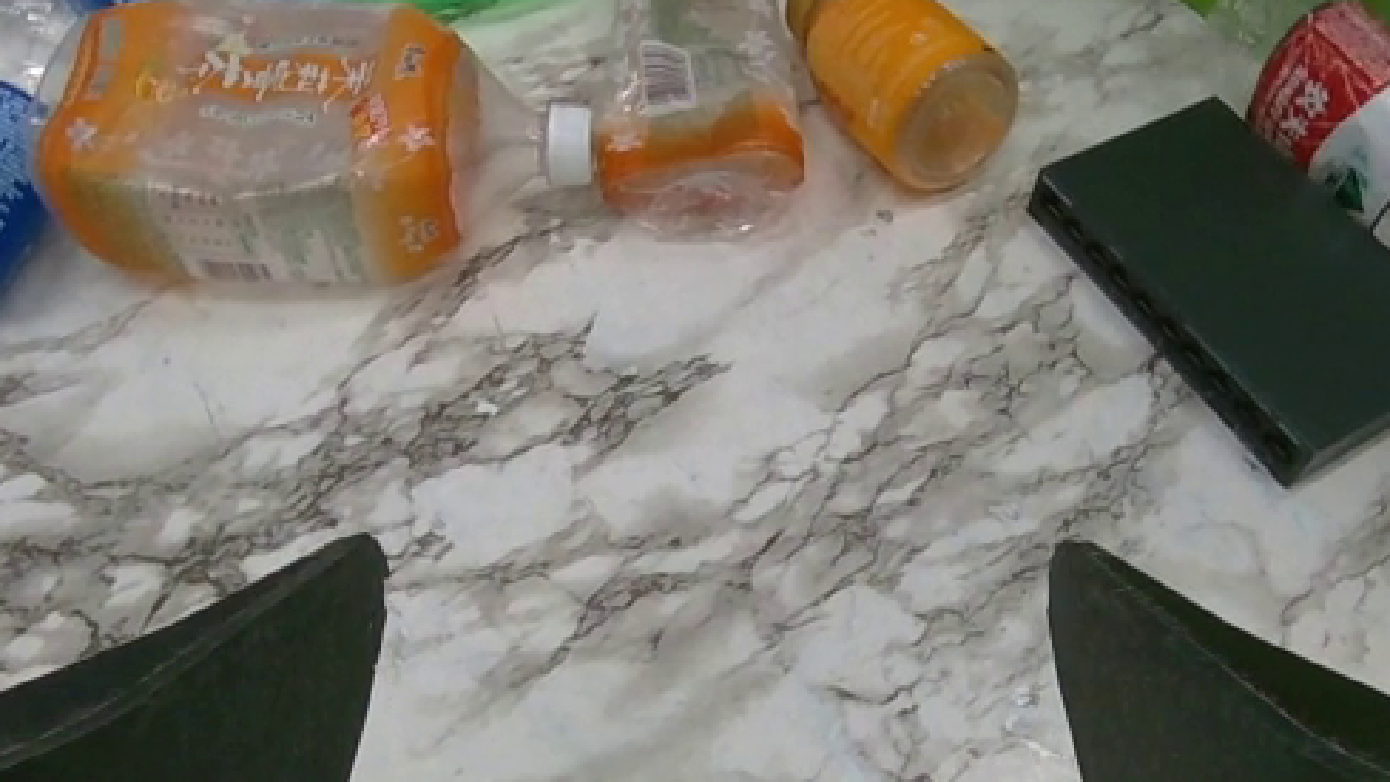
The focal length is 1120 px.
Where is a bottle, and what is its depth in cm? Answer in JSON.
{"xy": [916, 86], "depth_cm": 43.6}
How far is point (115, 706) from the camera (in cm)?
9.0
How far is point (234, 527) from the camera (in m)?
0.385
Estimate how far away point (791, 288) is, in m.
0.452
